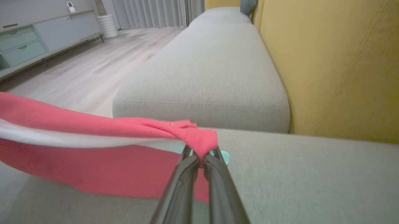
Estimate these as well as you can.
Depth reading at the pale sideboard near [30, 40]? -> about 1.53 meters
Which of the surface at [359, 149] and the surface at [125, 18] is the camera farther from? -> the surface at [125, 18]
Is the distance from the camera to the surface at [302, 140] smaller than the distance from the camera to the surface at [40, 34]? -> yep
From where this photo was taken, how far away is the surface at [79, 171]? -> about 0.21 meters
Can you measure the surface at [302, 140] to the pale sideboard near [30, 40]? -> about 2.54 meters
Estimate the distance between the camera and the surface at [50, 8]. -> about 1.93 meters
